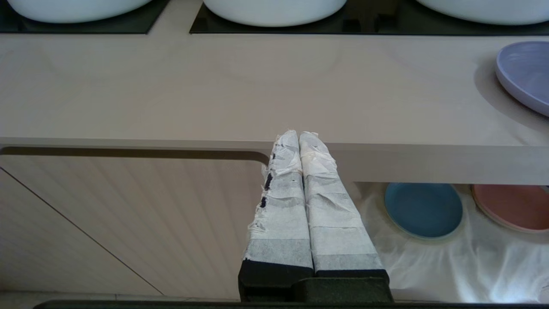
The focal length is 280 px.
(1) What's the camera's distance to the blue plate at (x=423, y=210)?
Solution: Maybe 71.8 centimetres.
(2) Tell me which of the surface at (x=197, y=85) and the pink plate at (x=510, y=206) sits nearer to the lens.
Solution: The closer one is the surface at (x=197, y=85).
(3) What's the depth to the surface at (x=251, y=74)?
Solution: The surface at (x=251, y=74) sits about 42.6 centimetres away.
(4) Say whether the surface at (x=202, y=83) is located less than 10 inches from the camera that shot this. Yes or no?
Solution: no
